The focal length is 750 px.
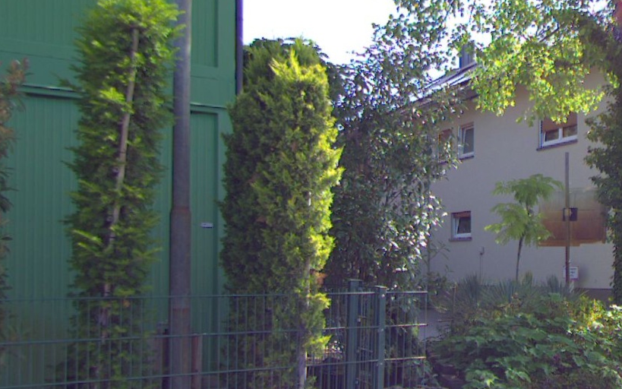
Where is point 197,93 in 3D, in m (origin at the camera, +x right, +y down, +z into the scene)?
(-1.02, -0.90, 7.37)

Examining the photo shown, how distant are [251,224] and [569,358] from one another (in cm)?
315

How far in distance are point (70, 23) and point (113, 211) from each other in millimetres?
1354

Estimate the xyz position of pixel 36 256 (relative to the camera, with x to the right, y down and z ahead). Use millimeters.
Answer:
(-2253, 514, 6723)

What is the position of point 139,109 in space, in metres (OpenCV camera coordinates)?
(-0.89, -0.42, 4.24)

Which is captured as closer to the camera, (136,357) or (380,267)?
(136,357)

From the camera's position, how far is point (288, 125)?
14.4 ft

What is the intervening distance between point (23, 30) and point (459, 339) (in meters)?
4.49

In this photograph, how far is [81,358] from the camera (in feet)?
12.9

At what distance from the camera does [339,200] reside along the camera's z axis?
5850mm

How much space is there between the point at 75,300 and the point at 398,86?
330 cm

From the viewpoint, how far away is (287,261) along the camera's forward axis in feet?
14.6

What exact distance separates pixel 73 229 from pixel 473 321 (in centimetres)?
389

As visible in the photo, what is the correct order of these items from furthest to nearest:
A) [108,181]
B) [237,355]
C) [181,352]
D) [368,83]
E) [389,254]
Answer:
[368,83] > [389,254] > [237,355] > [181,352] > [108,181]

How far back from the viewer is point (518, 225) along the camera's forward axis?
9.69 metres

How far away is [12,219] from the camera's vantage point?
6683mm

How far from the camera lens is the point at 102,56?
4.13m

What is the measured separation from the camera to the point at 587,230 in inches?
423

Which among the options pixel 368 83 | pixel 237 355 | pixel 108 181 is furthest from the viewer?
pixel 368 83

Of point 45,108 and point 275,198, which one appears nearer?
point 275,198

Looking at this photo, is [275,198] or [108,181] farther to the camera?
[275,198]

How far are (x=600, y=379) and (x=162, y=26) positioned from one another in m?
4.00

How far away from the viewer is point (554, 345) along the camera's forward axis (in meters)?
6.22
